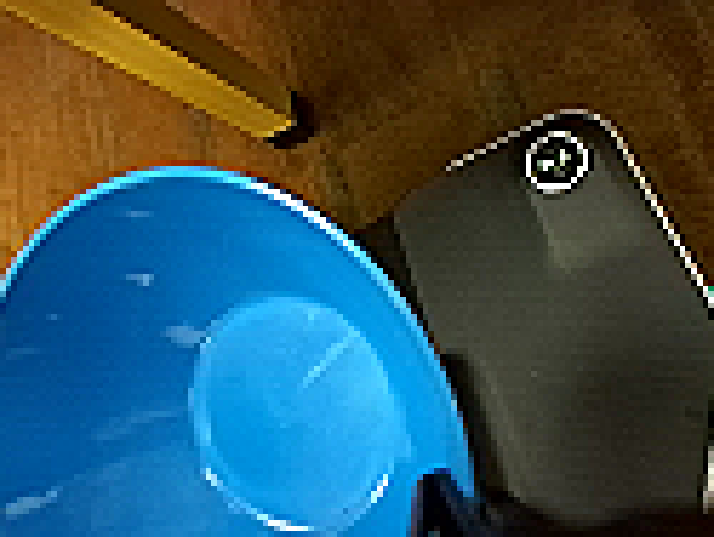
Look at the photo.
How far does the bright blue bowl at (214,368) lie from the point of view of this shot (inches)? 8.3
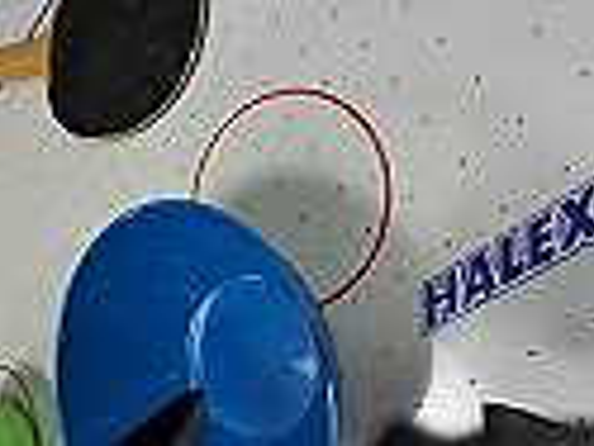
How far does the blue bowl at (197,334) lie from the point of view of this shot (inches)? 9.7
